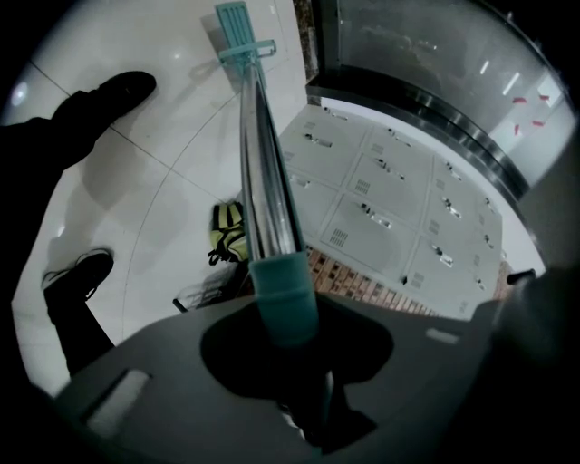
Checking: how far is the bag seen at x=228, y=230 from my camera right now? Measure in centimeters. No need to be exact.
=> Close to 63 centimeters.
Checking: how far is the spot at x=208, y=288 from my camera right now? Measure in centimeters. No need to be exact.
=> Close to 83 centimeters.
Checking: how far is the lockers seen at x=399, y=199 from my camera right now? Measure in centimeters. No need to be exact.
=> Close to 57 centimeters.
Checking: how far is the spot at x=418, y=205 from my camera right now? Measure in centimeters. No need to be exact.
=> Close to 54 centimeters.
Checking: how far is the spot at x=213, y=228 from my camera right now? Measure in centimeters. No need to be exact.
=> Close to 60 centimeters.
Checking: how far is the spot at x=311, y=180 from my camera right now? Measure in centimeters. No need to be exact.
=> Close to 66 centimeters.
